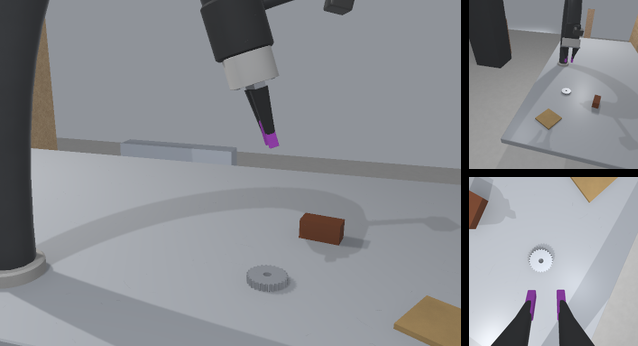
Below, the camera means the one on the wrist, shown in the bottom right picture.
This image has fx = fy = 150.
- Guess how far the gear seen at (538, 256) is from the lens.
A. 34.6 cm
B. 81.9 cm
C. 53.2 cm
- A
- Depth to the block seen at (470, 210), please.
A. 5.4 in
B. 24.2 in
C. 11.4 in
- C
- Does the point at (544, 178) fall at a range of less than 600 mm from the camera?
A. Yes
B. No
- A
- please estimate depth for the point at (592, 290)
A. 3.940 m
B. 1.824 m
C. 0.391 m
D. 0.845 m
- C
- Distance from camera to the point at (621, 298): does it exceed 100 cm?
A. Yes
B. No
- A
